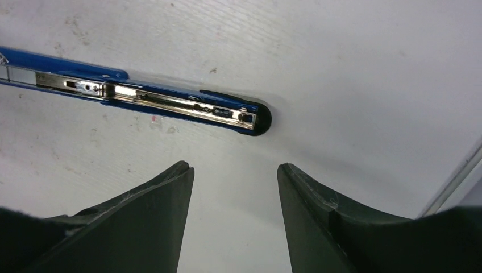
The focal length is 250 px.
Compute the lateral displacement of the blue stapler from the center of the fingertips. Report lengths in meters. 0.162 meters left.
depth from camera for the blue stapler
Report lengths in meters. 0.212 meters.
